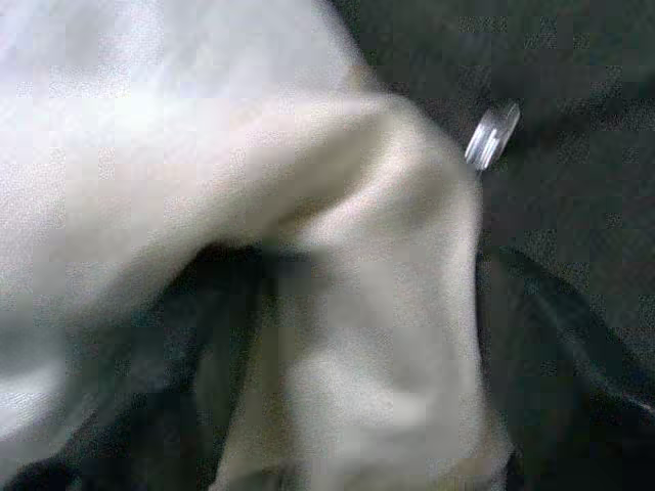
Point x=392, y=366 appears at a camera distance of 0.084m.
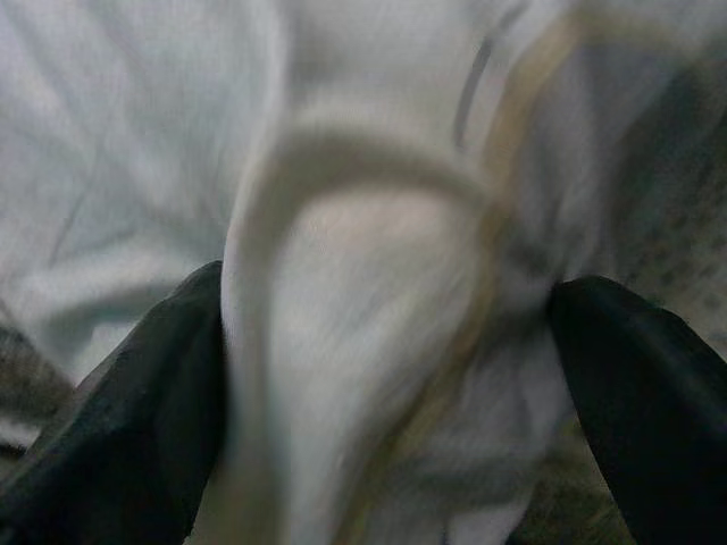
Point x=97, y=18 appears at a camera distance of 0.082m.
